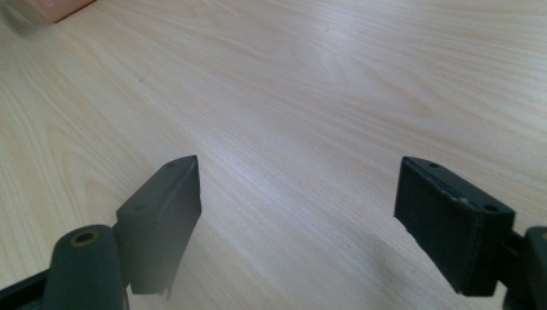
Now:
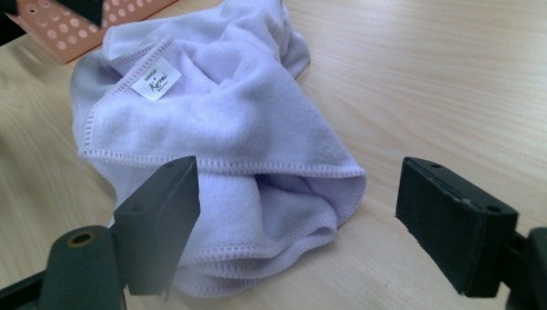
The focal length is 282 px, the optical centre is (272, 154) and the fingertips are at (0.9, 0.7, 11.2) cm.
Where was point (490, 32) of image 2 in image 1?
out of view
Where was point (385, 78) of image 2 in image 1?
[411, 37]
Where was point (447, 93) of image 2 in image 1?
[484, 54]
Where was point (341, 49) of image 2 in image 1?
[359, 5]
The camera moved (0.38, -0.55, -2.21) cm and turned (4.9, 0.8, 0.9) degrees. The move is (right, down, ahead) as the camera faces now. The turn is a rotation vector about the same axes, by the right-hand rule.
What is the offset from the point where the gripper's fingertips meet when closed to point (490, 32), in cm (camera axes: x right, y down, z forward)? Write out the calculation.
In image 1: out of view, so can't triangulate
Estimated depth ≈ 25.0 cm
Right of the camera ≈ 19.6 cm
Down from the camera ≈ -10.9 cm
Offset = (right, down, depth) - fingertips = (19.6, -10.9, 25.0) - (0.9, 0.7, 11.2) = (18.7, -11.6, 13.8) cm
Would closing now pinch that exact spot? no
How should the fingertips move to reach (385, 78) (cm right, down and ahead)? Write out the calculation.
In image 1: (411, 37)
Lens distortion: small, but the point shifts too little to triangulate reliably
Estimated depth ≈ 23.9 cm
Right of the camera = (x - centre x) · depth / focal length = (385 - 272) · 23.9 / 282 = 9.6 cm
Down from the camera = (y - centre y) · depth / focal length = (78 - 154) · 23.9 / 282 = -6.4 cm
Offset = (right, down, depth) - fingertips = (9.6, -6.4, 23.9) - (0.9, 0.7, 11.2) = (8.7, -7.1, 12.7) cm
Would closing now pinch that exact spot? no
